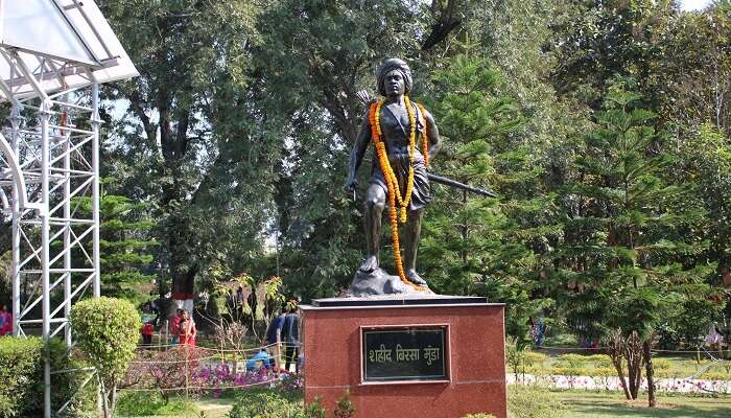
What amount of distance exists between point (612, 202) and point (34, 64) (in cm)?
936

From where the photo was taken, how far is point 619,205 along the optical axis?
14.2 m

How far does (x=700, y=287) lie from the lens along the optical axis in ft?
44.9

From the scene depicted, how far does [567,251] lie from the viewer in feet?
46.6

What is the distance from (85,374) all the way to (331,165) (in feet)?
27.4

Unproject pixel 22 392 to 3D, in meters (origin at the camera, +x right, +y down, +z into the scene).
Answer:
(-3.92, 2.10, 10.07)

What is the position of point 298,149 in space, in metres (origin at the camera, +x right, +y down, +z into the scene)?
(-1.46, -1.28, 19.12)

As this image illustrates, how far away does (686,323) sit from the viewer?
571 inches

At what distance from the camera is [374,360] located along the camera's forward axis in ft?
24.3

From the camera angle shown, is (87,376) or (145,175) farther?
(145,175)

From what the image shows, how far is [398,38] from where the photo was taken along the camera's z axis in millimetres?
17766

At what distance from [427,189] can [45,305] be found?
517cm

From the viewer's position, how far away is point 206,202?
1880cm

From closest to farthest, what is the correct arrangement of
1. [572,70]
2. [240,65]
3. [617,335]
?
[617,335] → [240,65] → [572,70]

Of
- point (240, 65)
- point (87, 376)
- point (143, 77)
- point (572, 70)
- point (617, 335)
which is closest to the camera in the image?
point (87, 376)

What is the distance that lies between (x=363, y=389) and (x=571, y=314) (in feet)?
25.1

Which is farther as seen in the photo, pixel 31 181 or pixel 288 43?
pixel 288 43

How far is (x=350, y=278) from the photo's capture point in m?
19.1

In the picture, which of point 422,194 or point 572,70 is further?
point 572,70

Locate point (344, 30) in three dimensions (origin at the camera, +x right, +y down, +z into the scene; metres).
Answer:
(-0.42, -3.46, 17.11)

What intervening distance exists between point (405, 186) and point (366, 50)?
904 cm

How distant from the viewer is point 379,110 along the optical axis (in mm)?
8539

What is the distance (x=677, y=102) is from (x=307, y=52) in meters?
9.67
